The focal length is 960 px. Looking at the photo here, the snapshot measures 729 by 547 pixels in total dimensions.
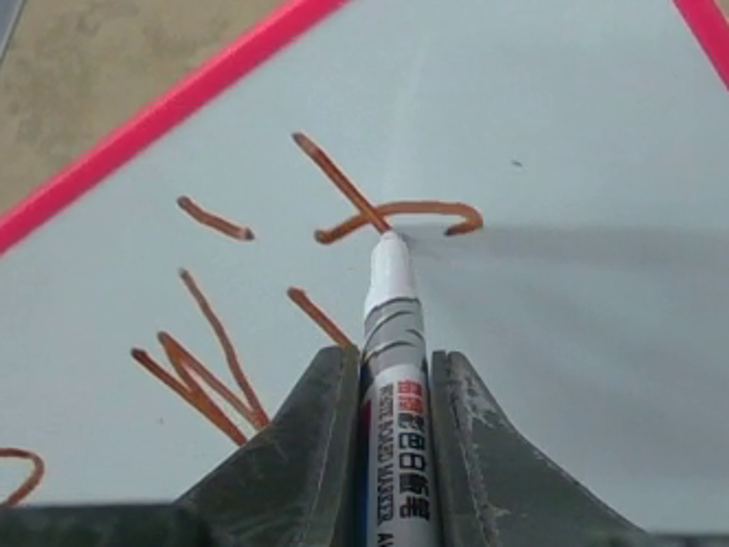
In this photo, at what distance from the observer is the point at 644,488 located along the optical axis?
229 mm

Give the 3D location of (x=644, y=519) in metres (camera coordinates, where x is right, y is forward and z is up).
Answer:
(0.070, 0.237, -0.061)

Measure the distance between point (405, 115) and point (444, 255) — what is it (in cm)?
3.2

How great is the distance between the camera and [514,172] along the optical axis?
0.567 feet

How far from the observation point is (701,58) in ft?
0.507

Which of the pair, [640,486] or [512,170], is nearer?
[512,170]

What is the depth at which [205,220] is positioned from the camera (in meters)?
0.187

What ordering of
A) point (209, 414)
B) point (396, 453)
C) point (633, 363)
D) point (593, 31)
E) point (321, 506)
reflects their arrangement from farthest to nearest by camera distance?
point (209, 414) > point (633, 363) > point (593, 31) > point (396, 453) > point (321, 506)

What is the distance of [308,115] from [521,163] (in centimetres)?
3.9

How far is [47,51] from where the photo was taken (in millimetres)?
635

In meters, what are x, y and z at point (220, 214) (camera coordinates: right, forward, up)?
(-0.027, 0.186, 0.012)

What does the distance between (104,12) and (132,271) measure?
0.459 meters

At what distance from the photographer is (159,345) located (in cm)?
21.0

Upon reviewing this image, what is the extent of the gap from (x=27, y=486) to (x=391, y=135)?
0.137m

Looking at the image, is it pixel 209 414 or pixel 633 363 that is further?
pixel 209 414

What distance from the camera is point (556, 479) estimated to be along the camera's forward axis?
0.092 m

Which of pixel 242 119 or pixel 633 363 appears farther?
pixel 633 363

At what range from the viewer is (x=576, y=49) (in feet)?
0.512

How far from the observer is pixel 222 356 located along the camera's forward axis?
8.27 inches

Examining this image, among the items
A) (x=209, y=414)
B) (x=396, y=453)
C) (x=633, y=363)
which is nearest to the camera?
(x=396, y=453)

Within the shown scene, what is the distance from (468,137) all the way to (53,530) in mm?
141

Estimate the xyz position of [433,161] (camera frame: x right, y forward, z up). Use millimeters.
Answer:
(13, 173, 21)

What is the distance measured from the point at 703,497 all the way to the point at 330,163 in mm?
126
